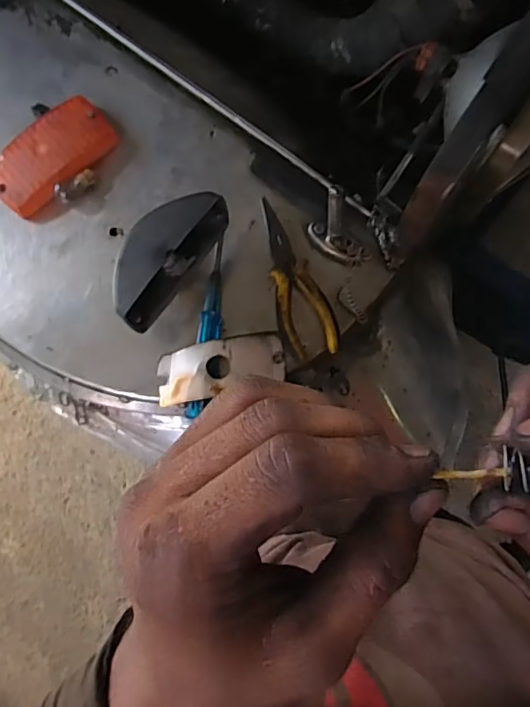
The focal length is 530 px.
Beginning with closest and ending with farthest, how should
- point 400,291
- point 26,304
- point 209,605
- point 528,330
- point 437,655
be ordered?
point 209,605 < point 437,655 < point 26,304 < point 400,291 < point 528,330

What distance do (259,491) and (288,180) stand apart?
1.527ft

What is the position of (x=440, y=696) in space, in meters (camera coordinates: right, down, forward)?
(0.096, 0.188, 0.287)

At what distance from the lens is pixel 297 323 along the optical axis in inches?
21.04

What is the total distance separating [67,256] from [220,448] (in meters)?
0.456

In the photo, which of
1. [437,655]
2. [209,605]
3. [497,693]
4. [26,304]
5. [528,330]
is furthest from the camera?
[528,330]

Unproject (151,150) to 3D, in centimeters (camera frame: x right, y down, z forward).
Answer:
(-12.0, -21.5, 57.0)

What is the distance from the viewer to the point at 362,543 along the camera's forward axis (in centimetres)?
16.0

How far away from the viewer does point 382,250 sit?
1.786 feet

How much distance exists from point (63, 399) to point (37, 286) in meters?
0.131

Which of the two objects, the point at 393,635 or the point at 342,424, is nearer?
the point at 342,424

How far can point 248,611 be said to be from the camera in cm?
15.5

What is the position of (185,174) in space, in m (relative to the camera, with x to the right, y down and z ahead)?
(-0.083, -0.188, 0.563)

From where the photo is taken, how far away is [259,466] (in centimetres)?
14.7

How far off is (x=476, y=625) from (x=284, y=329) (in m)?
0.290

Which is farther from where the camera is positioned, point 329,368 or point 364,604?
point 329,368

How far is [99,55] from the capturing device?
595mm

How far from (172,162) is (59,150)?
0.113 meters

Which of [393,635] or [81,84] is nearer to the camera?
[393,635]

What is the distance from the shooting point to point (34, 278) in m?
0.556

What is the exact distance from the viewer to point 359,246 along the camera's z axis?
1.790ft

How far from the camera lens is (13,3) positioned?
60.8 centimetres

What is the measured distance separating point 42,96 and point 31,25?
0.276 feet
